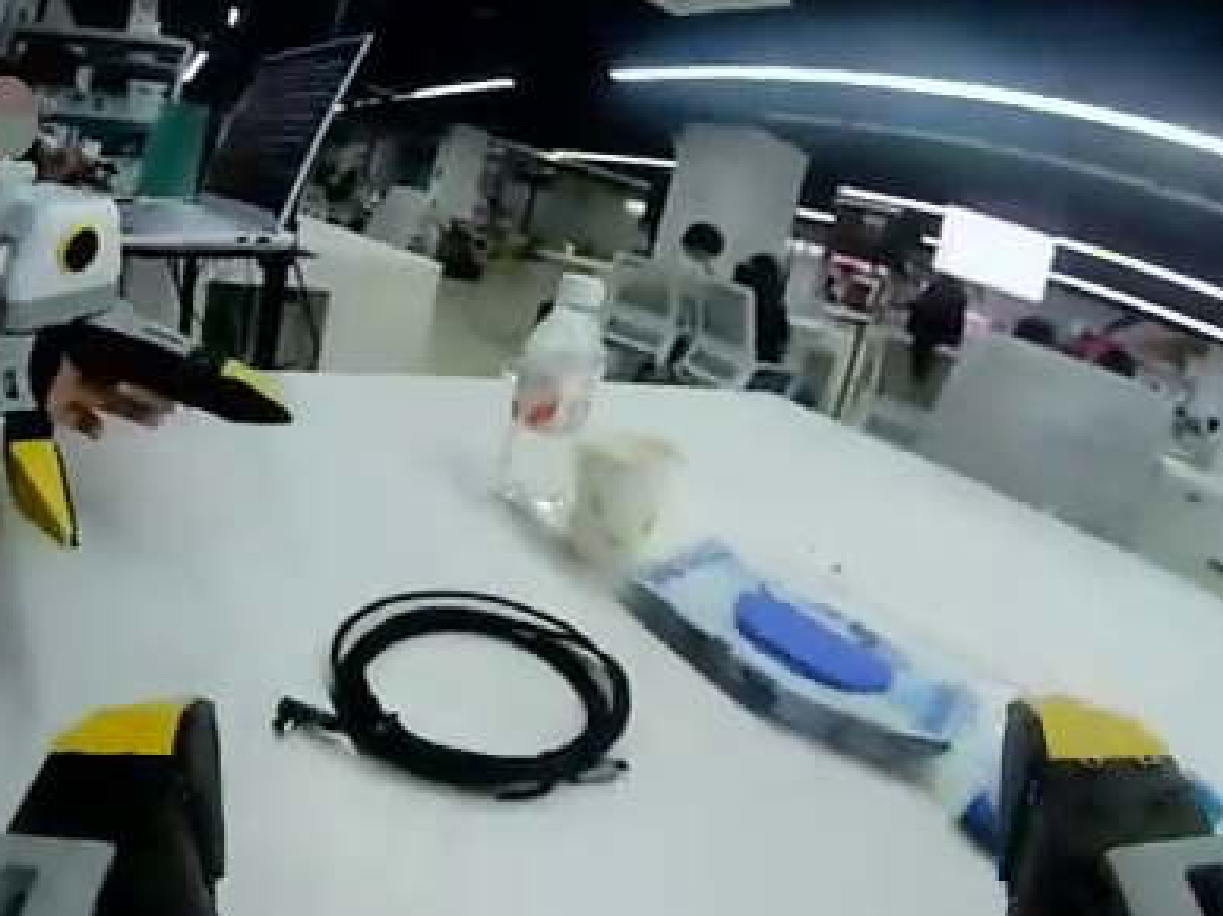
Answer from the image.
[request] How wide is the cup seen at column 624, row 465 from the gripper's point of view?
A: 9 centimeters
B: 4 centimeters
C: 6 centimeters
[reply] C
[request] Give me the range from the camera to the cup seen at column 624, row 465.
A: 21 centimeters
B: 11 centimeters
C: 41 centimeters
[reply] C
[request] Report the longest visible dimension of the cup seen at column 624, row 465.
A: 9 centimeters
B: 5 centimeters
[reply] A
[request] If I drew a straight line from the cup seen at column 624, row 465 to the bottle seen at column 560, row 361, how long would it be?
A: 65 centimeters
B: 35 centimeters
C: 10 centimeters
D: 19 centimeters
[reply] C
